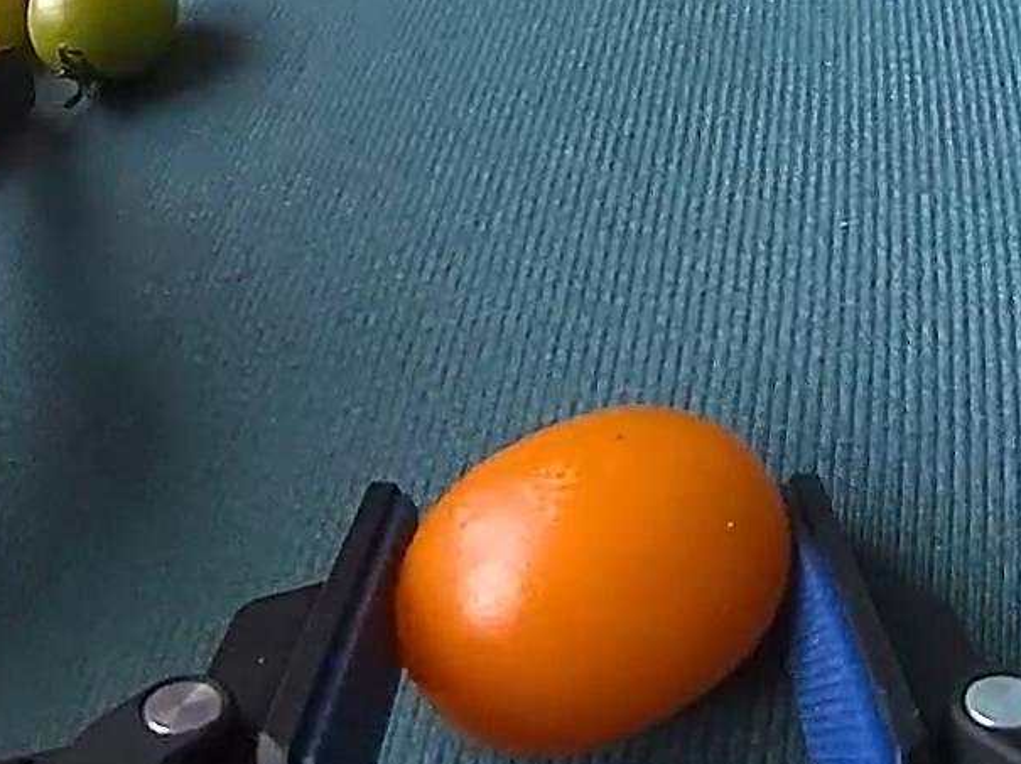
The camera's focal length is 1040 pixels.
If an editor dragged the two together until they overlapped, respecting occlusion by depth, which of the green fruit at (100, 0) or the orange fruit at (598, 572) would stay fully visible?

the orange fruit

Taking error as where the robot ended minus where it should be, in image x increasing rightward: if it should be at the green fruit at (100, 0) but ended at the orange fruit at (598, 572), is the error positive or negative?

positive

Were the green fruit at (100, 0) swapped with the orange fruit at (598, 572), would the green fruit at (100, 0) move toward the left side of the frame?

no

